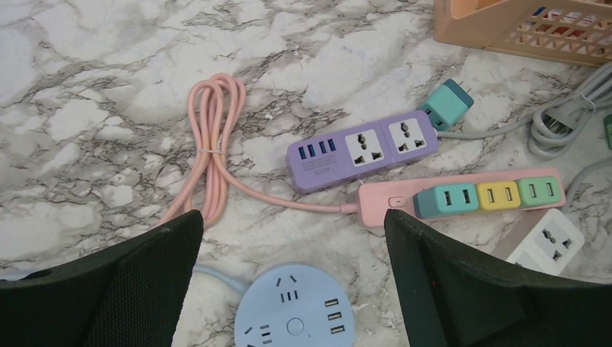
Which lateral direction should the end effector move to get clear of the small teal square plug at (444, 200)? left
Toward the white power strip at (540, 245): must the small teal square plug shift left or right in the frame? right
